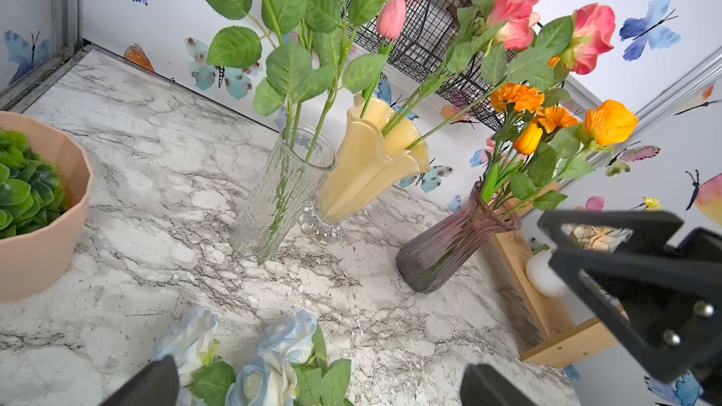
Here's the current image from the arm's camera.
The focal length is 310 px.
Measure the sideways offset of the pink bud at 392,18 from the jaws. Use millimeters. right 95 mm
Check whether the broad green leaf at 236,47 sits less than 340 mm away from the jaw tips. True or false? true
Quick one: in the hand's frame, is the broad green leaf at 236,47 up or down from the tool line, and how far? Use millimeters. up 80 mm
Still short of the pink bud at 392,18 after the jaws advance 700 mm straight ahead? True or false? false
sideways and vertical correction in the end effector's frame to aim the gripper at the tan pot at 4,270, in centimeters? left 25.2 cm, then down 6.9 cm
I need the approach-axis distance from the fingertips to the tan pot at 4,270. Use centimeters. 13.6 cm
